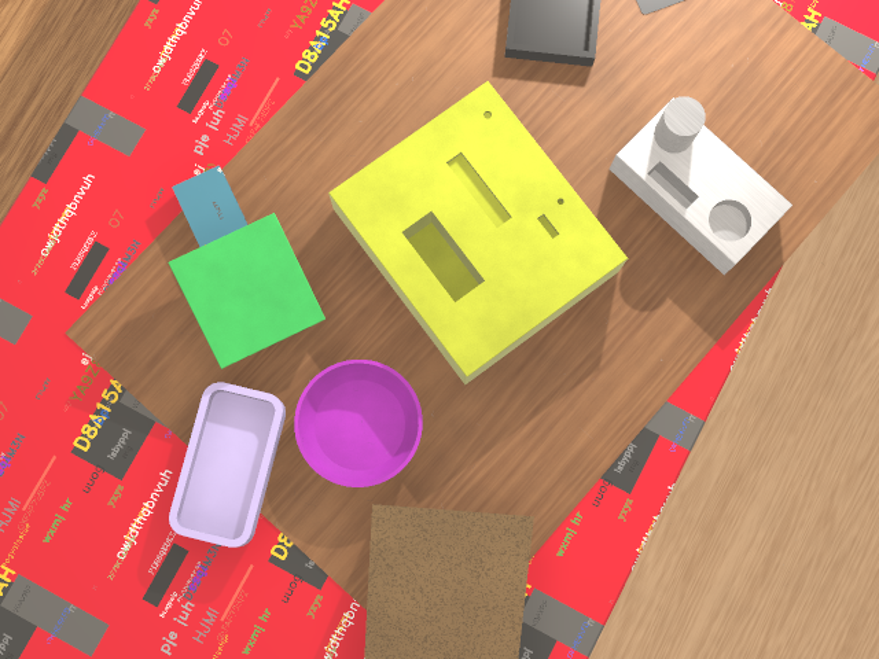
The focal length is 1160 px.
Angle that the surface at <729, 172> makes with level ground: 0 deg
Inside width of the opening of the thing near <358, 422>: 9cm
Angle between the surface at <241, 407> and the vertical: 90 deg
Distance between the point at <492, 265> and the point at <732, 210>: 20cm
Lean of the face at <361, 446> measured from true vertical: 90 deg
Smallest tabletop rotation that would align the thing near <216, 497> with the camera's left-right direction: 76 deg
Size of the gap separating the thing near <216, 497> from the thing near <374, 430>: 1cm
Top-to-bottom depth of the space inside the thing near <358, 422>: 2cm
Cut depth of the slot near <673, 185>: 2cm
